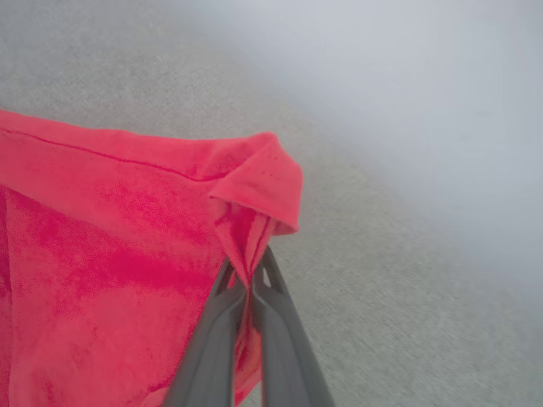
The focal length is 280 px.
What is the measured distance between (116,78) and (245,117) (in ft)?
0.444

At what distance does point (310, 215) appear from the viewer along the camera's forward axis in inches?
9.61

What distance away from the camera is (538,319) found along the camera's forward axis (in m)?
0.262

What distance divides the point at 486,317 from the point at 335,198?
0.163 metres

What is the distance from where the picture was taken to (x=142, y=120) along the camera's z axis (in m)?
0.247

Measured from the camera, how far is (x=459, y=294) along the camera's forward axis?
0.251 metres

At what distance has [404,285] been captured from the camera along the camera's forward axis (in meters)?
0.242

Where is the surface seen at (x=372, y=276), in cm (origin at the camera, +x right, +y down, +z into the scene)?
(8.3, 6.0, 23.9)

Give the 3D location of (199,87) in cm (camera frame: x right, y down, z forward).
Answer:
(-7.2, -11.6, 27.0)

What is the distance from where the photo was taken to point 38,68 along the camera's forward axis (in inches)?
9.87

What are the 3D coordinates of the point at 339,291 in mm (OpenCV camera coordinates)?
(53, 70, 228)

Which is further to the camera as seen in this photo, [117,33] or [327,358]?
[117,33]

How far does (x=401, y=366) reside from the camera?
21.9cm

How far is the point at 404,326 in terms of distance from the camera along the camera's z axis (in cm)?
23.0

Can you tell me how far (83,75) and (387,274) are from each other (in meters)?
0.339

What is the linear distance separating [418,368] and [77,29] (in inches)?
17.94

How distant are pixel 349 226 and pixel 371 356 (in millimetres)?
101

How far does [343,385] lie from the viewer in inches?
8.07

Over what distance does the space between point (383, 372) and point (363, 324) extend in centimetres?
3.6
